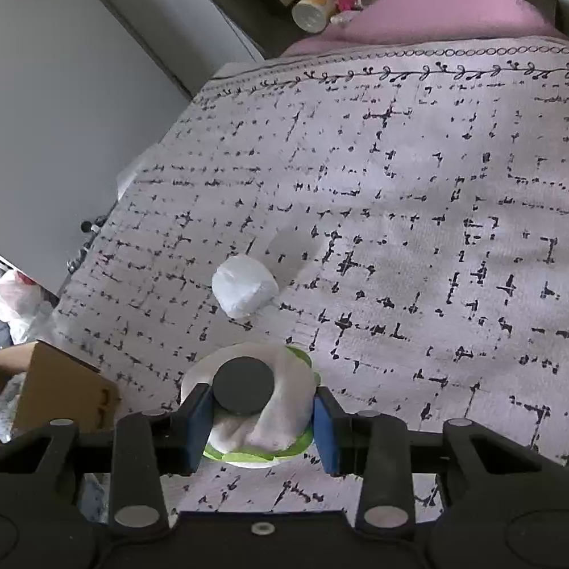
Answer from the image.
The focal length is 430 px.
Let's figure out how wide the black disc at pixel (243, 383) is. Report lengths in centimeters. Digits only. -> 2.0
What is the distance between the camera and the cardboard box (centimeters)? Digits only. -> 31.6
